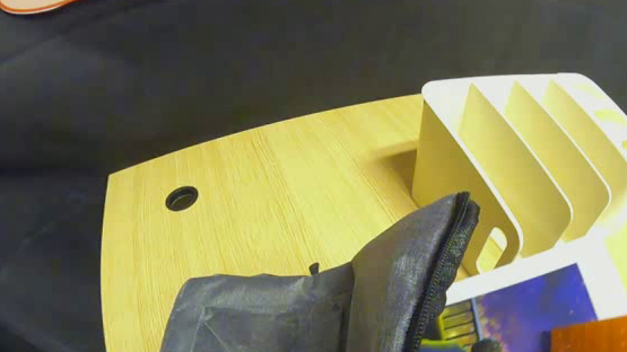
Input: how about the surface at (x=295, y=273), is it farther than 1m from the camera
Reply YES or NO.
Output: NO
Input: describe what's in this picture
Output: A light wood-grain tabletop against a dark backdrop, with a slotted organiser at the right, a dark zippered item in front and some colourful printed items at the lower right.
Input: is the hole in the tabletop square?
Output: No, it's round
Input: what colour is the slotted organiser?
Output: Cream / off-white
Input: Guess how far the spot at pixel (x=400, y=298) is from the lens. Reply in plain English.
Output: It's 0.114m away.
